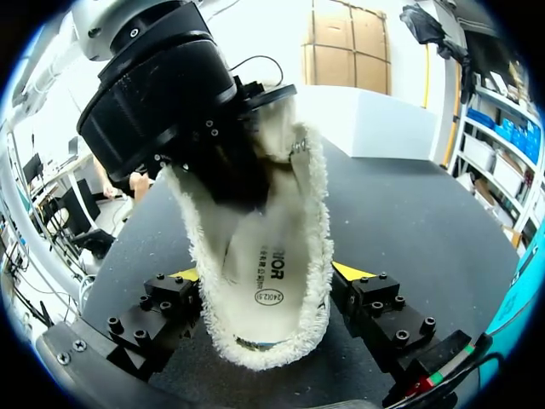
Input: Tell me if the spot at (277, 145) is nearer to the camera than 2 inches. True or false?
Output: False
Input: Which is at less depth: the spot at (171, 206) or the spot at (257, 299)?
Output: The spot at (257, 299).
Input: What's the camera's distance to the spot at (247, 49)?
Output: Around 40.3 inches.
